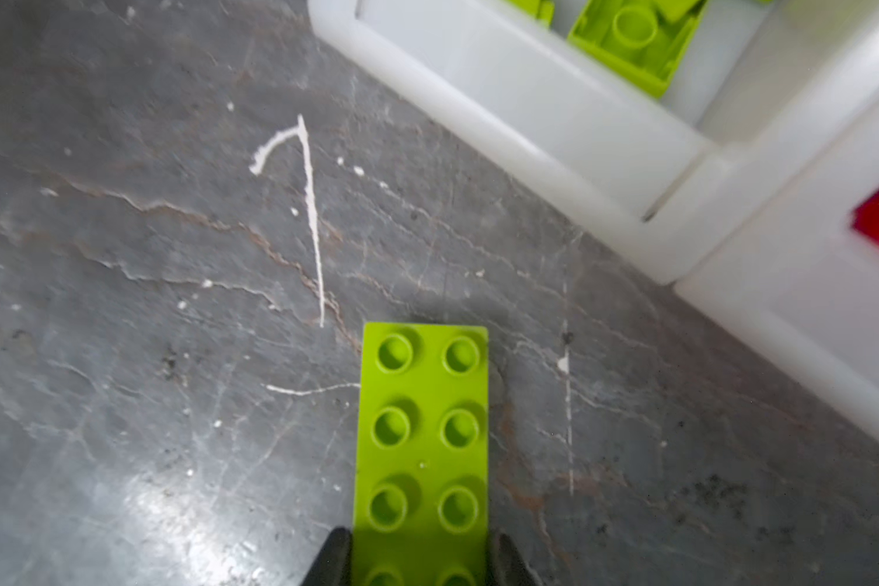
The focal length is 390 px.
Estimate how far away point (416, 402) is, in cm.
9.4
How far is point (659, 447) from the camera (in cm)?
11.8
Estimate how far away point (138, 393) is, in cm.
11.9
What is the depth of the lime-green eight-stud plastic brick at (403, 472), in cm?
8.9
